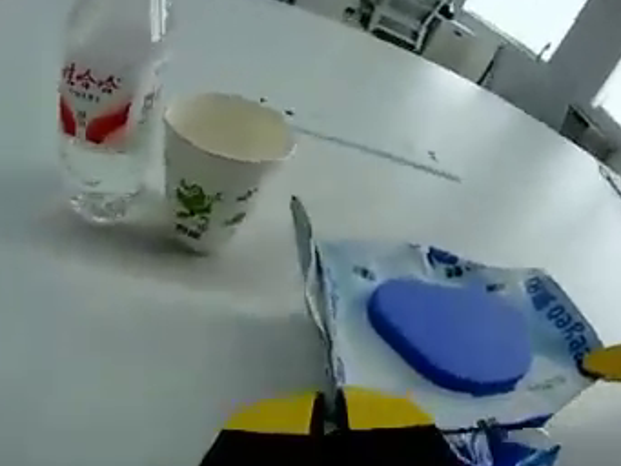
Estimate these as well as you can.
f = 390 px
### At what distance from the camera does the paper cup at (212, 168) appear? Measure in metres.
0.184 m from the camera.

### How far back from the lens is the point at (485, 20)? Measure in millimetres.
3266 mm from the camera.

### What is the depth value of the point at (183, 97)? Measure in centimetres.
The camera is 20.1 cm from the point at (183, 97).

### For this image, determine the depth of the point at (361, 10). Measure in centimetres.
Close to 282.4 cm.

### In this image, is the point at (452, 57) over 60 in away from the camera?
Yes.

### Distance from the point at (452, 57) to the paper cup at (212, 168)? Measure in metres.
The distance is about 3.474 m.

